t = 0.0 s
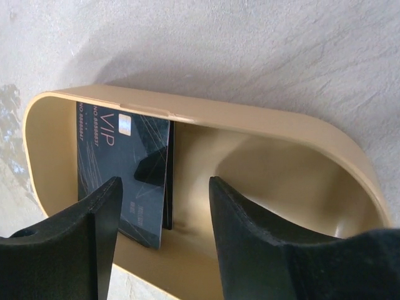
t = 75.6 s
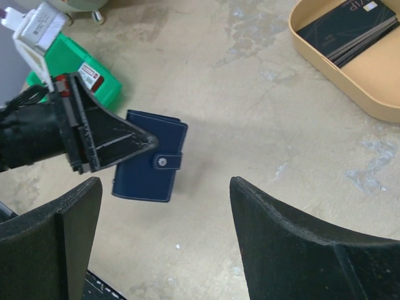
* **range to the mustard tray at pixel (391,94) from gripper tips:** 28.7 cm
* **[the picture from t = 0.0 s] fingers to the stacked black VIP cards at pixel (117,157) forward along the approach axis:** 1.6 cm
